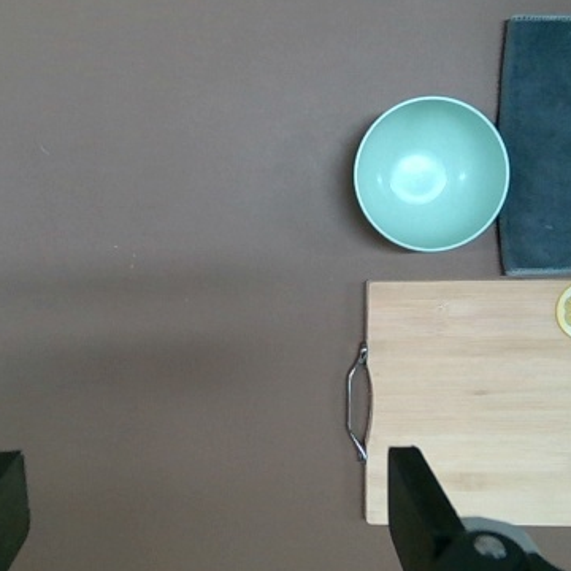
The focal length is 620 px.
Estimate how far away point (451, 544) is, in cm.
10.8
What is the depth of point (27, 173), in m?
0.592
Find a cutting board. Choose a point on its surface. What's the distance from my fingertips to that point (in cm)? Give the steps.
Where the fingertips would meet: at (209, 457), depth ~ 16.4 cm
Cutting board: at (508, 405), depth ~ 57.9 cm
Forward = object depth - fingertip depth = 57.9 - 16.4 = 41.5 cm
Right of the fingertips ~ 25.6 cm
Down from the fingertips ~ 10.3 cm
Total distance = sqrt(forward**2 + right**2 + down**2) = sqrt(41.5**2 + 25.6**2 + 10.3**2) = 49.8 cm
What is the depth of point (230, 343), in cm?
59.5
